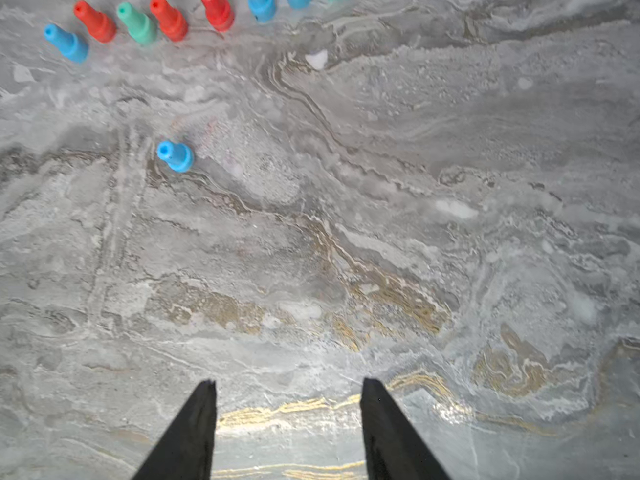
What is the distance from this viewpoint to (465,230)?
28.5cm

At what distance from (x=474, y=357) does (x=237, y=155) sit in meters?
0.263

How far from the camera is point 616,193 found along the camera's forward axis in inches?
10.74

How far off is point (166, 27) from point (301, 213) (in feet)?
0.736

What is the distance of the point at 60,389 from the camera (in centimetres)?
32.5

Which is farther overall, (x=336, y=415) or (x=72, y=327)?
(x=72, y=327)

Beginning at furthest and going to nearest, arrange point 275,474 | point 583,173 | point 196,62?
point 196,62 → point 275,474 → point 583,173

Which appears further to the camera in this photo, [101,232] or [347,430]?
[101,232]

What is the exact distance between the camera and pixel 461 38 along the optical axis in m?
0.291

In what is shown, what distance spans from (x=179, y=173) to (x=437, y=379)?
0.958 feet

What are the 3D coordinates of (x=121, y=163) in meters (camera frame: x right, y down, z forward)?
(-0.212, -0.076, 0.328)

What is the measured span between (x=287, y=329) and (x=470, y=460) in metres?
0.169

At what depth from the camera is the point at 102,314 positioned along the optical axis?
0.323 metres

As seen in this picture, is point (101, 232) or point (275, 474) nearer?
point (275, 474)

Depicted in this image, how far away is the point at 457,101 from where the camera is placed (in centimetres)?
28.9

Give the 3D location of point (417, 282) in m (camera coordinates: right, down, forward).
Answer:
(0.080, 0.032, 0.288)

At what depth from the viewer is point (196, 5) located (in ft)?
1.065

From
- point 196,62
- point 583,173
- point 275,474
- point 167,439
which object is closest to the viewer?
point 167,439

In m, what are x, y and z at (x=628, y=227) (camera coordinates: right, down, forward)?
(0.232, -0.011, 0.271)

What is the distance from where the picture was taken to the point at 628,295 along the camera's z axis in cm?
27.0

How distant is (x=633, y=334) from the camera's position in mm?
269

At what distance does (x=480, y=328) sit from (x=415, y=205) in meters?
0.105
